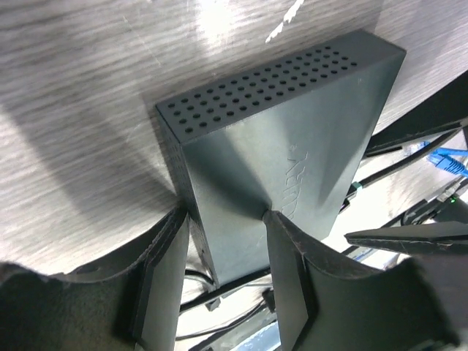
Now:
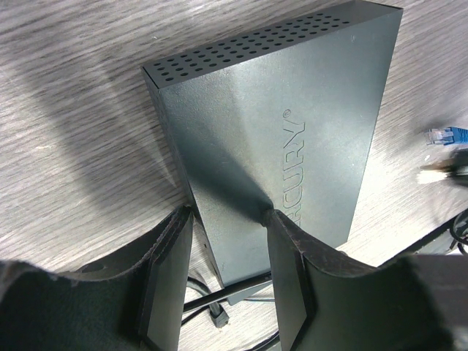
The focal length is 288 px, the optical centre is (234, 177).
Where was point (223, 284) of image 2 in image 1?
[232, 280]
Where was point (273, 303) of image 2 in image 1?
[258, 286]
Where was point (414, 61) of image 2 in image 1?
[409, 89]
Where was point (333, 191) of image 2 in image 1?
[333, 201]
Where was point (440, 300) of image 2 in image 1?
on the gripper
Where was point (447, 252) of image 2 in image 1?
hidden
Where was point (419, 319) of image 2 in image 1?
on the gripper
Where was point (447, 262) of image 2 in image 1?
on the gripper
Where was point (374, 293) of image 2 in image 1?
on the gripper
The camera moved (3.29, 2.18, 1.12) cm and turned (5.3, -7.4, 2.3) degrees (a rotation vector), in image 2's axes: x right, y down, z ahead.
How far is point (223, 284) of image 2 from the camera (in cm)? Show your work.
In image 1: (232, 280)
Lens distortion: small
Without the rotation = (232, 280) rotated by (-5.3, 7.4, -2.3) degrees = (275, 311)
Parallax in x = 275 - 223 = 52 px
Pixels from centre = 275 - 234 = 41 px
Depth = (focal length × move right - pixels from centre × move ahead) / parallax = (288 × 3.29 - 41 × 1.12) / 52 = (947.52 - 45.92) / 52 = 901.6 / 52 = 17.3 cm
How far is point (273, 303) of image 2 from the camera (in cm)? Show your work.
In image 1: (258, 286)
Lens distortion: small
Without the rotation = (258, 286) rotated by (-5.3, 7.4, -2.3) degrees = (303, 318)
Parallax in x = 303 - 273 = 30 px
Pixels from centre = 303 - 234 = 69 px
Depth = (focal length × move right - pixels from centre × move ahead) / parallax = (288 × 3.29 - 69 × 1.12) / 30 = (947.52 - 77.28) / 30 = 870.24 / 30 = 29.0 cm
